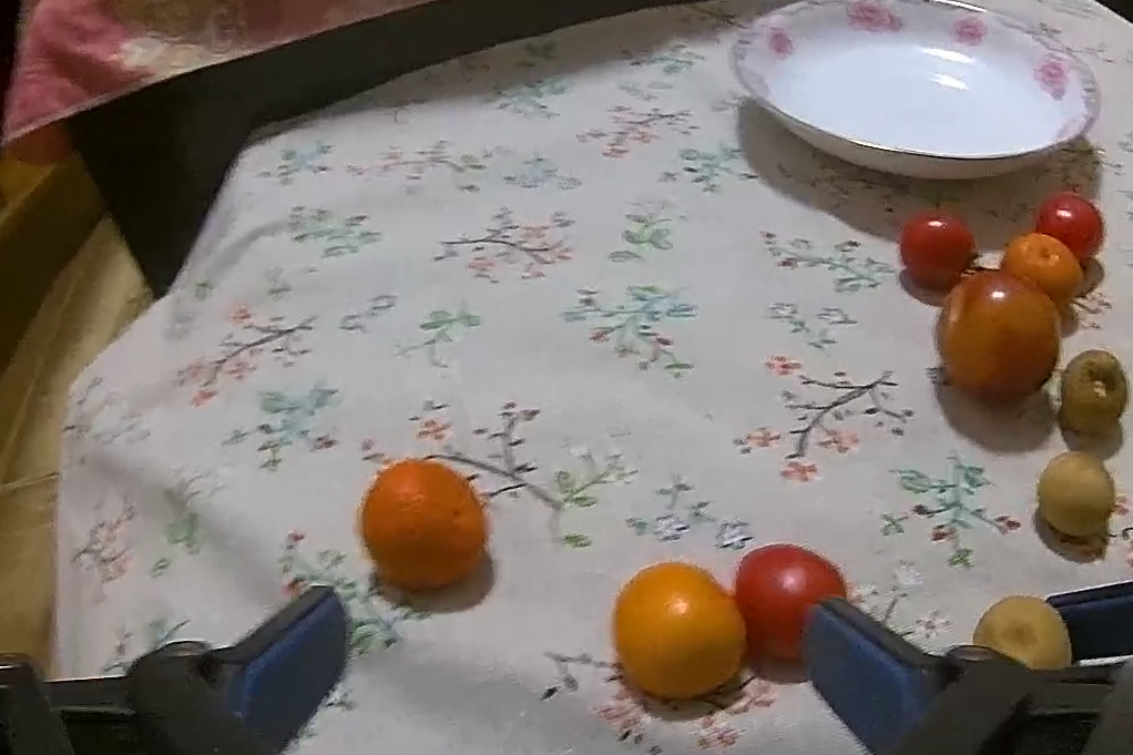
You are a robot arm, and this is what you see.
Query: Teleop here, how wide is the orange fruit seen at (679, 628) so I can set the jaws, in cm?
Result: 3.1 centimetres
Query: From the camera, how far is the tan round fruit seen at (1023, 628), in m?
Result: 0.174 metres
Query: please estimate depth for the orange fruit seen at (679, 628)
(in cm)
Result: 18.8 centimetres
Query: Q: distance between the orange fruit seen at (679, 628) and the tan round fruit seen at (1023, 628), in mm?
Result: 85 millimetres
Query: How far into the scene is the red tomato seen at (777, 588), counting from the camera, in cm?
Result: 19.6 centimetres
